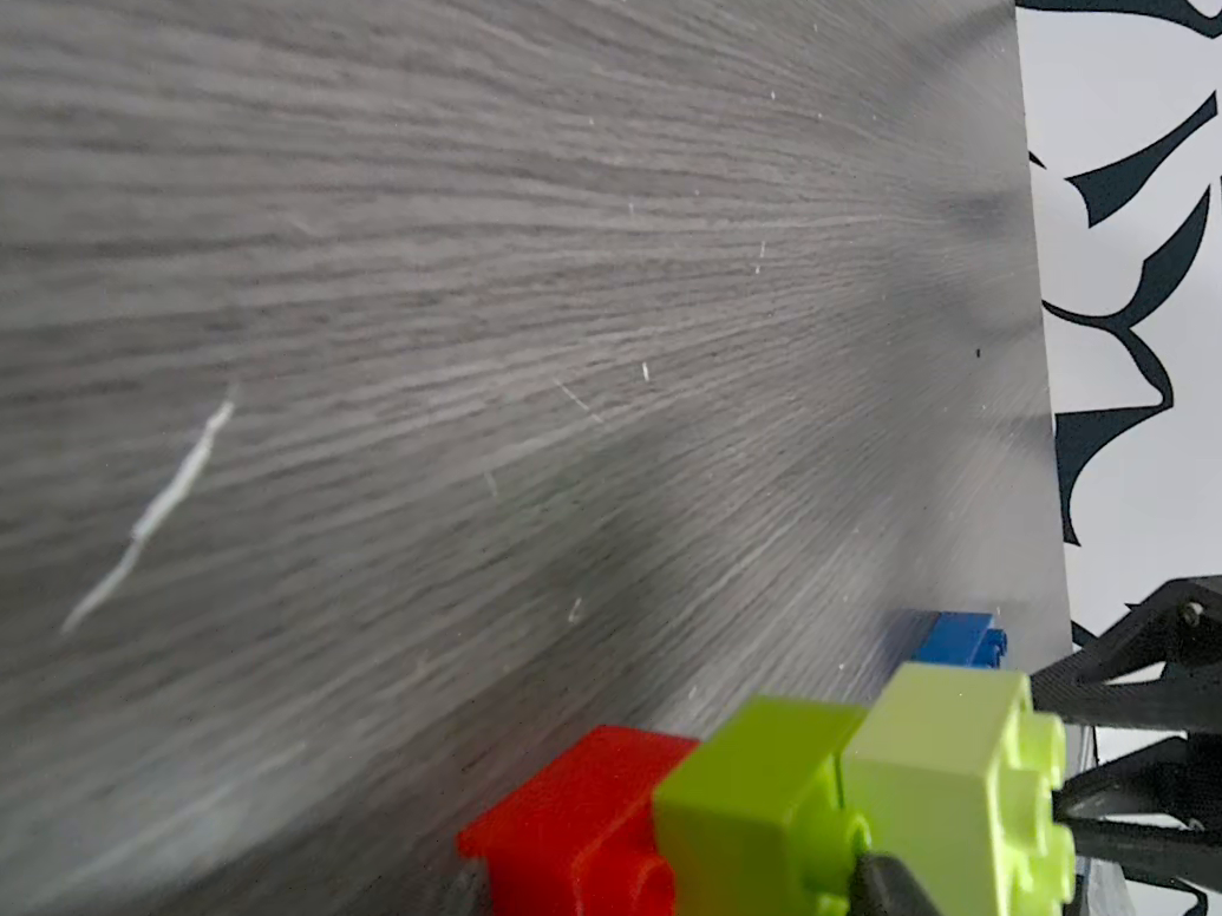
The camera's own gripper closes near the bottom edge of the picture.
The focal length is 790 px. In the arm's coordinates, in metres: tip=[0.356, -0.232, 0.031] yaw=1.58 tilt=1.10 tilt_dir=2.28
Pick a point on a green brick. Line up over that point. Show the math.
Green brick: at (758, 829)
Going straight down, the gripper lands at: (642, 913)
Offset right in the image ≈ -0.003 m
Offset up in the image ≈ 0.012 m
Image right, in the arm's axes = (cos(yaw), sin(yaw)) = (cos(1.58), sin(1.58)) = (-0.009, 1.000)
Image up, in the arm's axes = (-sin(yaw), cos(yaw)) = (-1.000, -0.009)
Move = offset right × image right + offset up × image up = -0.003 × (-0.009, 1.000) + 0.012 × (-1.000, -0.009) = (-0.012, -0.003) m
Goal = tip + move = (0.356, -0.232) + (-0.012, -0.003) = (0.344, -0.235) m
Length of the move = √((-0.012)² + (-0.003)²) = 0.012 m
Lined up before moving (within 0.02 m)? 0.012 < 0.02, so yes
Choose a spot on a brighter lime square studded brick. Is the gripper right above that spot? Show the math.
Brighter lime square studded brick: at (954, 760)
Going straight down, the gripper lands at: (642, 913)
Offset right in the image ≈ 0.015 m
Offset up in the image ≈ 0.018 m
Image right, in the arm's axes = (cos(yaw), sin(yaw)) = (cos(1.58), sin(1.58)) = (-0.009, 1.000)
Image up, in the arm's axes = (-sin(yaw), cos(yaw)) = (-1.000, -0.009)
Move = offset right × image right + offset up × image up = 0.015 × (-0.009, 1.000) + 0.018 × (-1.000, -0.009) = (-0.018, 0.015) m
Goal = tip + move = (0.356, -0.232) + (-0.018, 0.015) = (0.338, -0.217) m
Length of the move = √((-0.018)² + 0.015²) = 0.023 m
Lined up (within 0.02 m)? 0.023 ≥ 0.02, so no
